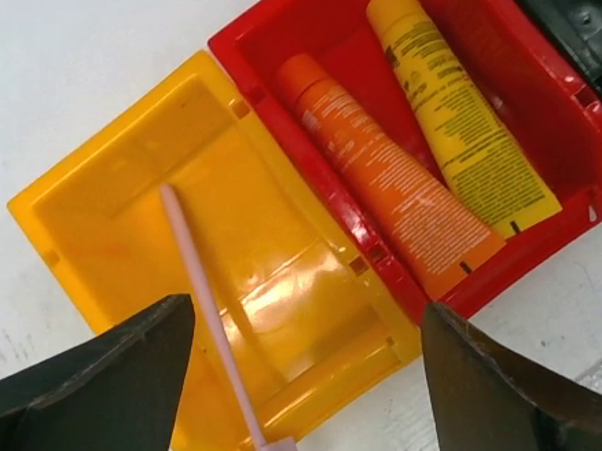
**Question:** Which has the larger depth value, the red bin near (560,94) or the orange bin near (134,189)? Tell me briefly.
**Answer:** I'd go with the orange bin.

**Question:** For this photo, is the toothbrush near (216,326) or the spot at (557,388) closer to the camera? Tell me briefly.
**Answer:** The spot at (557,388) is nearer.

**Question:** Of the orange tube near (386,182) and the spot at (351,84), which one is farther from the camera? Tell me briefly.
**Answer:** The spot at (351,84) sits farther back.

**Question:** What's the camera's distance to the spot at (360,120)? (in millimeters) Tell me briefly.
**Answer:** Maybe 280 millimetres.

**Question:** Please tell me the depth of the spot at (124,259) as seen from the camera. (in millimeters) Tell me briefly.
**Answer:** 291 millimetres or so.

**Question:** I'd like the distance from the camera to the spot at (531,99). (in millimeters) Tell me briefly.
**Answer:** Depth: 256 millimetres.

